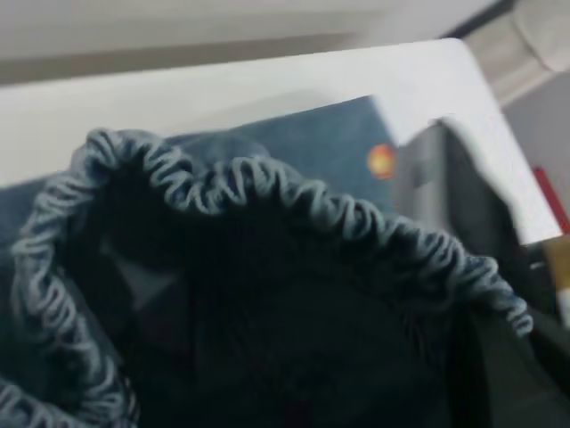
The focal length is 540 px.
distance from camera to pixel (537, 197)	690 mm.
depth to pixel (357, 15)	694 mm.
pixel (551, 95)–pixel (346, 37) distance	850 mm.
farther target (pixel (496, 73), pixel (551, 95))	Pixel (551, 95).
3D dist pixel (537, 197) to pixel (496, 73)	502 mm.
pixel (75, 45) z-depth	381 mm.
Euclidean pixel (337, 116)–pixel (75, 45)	213 mm.
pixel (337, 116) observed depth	472 mm.
